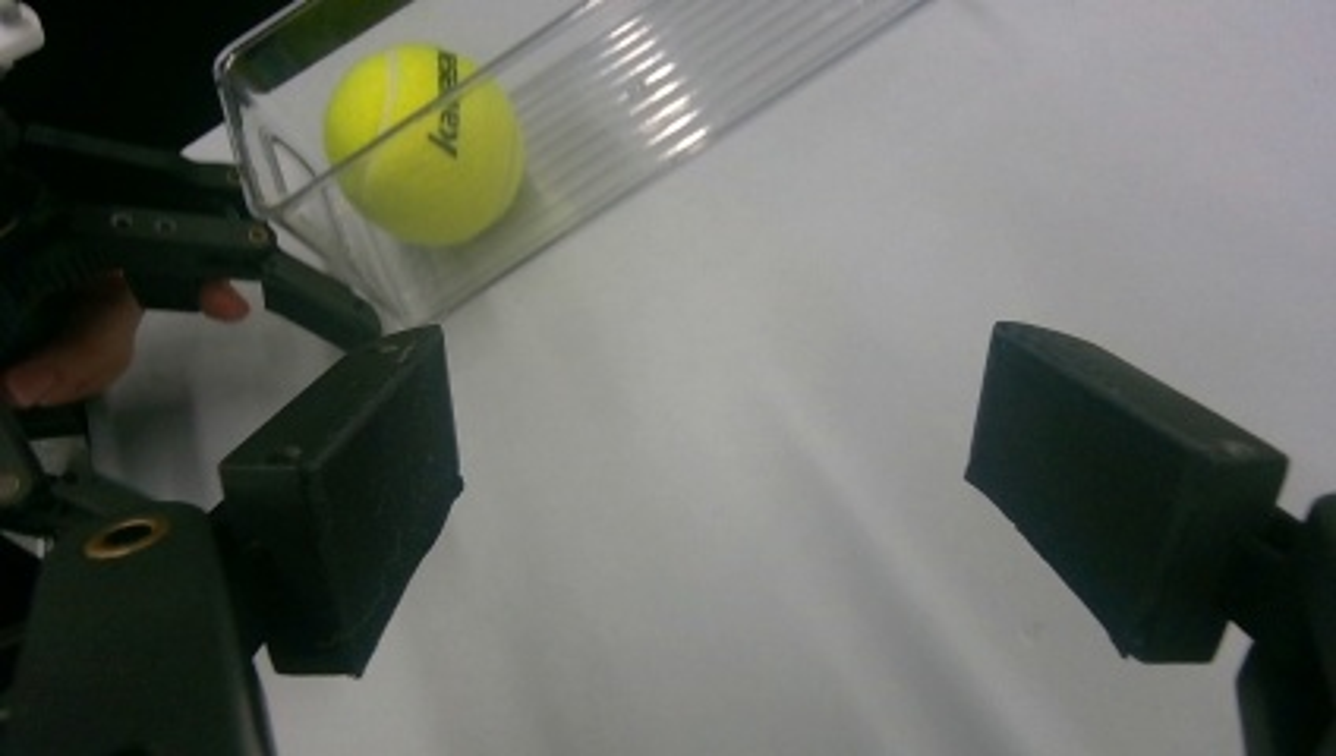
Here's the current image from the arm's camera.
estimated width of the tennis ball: 6.3cm
